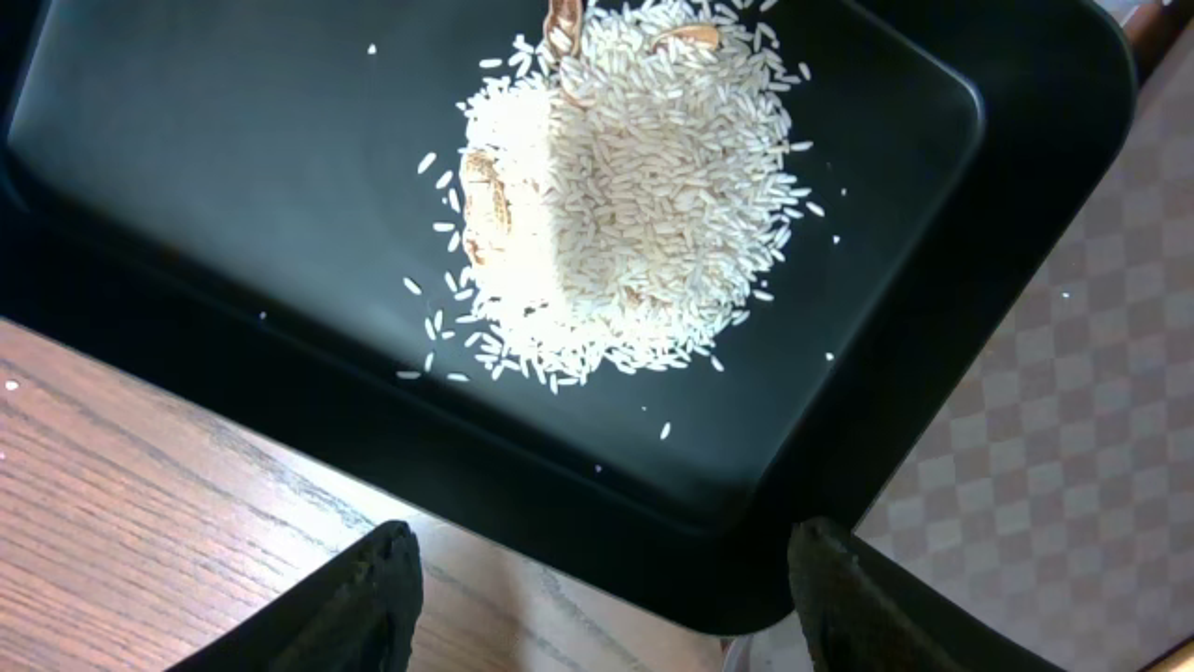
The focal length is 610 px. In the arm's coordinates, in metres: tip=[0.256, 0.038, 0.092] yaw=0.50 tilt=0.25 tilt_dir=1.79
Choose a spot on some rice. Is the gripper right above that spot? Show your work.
Rice: pixel (631, 137)
Spot straight below the gripper: (576, 376)
Offset right in the picture: about 0.014 m
Offset up in the picture: about 0.072 m
Picture right, in the arm's axes = (cos(yaw), sin(yaw)) = (cos(0.50), sin(0.50)) = (0.878, 0.479)
Picture up, in the arm's axes = (-sin(yaw), cos(yaw)) = (-0.479, 0.878)
Move = offset right * picture right + offset up * picture up = 0.014 * (0.878, 0.479) + 0.072 * (-0.479, 0.878) = (-0.022, 0.070) m
New position = tip + move = (0.256, 0.038) + (-0.022, 0.070) = (0.234, 0.108) m
Distance to move = sqrt((-0.022)^2 + 0.070^2) = 0.073 m
Lined up (within 0.02 m)? 0.073 >= 0.02, so no
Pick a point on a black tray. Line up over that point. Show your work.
Black tray: pixel (221, 139)
Spot straight below the gripper: (576, 376)
Offset right in the picture: about -0.103 m
Offset up in the picture: about 0.071 m
Picture right, in the arm's axes = (cos(yaw), sin(yaw)) = (cos(0.50), sin(0.50)) = (0.878, 0.479)
Picture up, in the arm's axes = (-sin(yaw), cos(yaw)) = (-0.479, 0.878)
Move = offset right * picture right + offset up * picture up = -0.103 * (0.878, 0.479) + 0.071 * (-0.479, 0.878) = (-0.124, 0.013) m
New position = tip + move = (0.256, 0.038) + (-0.124, 0.013) = (0.132, 0.051) m
Distance to move = sqrt((-0.124)^2 + 0.013^2) = 0.125 m
Lined up to begin with (within 0.02 m)? 0.125 >= 0.02, so no
